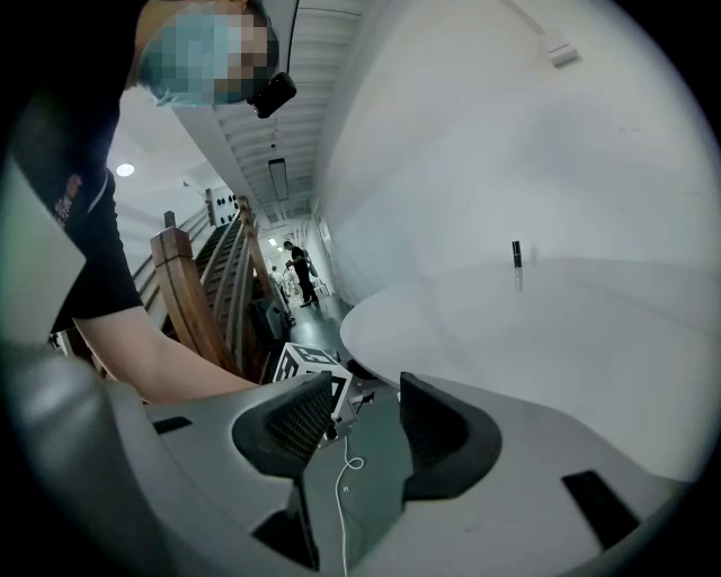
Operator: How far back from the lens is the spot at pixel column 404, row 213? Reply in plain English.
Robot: The spot at pixel column 404, row 213 appears at a camera distance of 96.1cm.
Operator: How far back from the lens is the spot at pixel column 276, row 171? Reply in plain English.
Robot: The spot at pixel column 276, row 171 appears at a camera distance of 182.8cm.
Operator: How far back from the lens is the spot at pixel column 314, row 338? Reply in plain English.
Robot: The spot at pixel column 314, row 338 appears at a camera distance of 219.1cm.
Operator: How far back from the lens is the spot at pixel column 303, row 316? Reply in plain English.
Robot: The spot at pixel column 303, row 316 appears at a camera distance of 331.7cm.
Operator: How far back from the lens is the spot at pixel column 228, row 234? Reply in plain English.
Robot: The spot at pixel column 228, row 234 appears at a camera distance of 140.2cm.
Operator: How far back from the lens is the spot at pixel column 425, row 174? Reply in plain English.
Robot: The spot at pixel column 425, row 174 appears at a camera distance of 70.6cm.
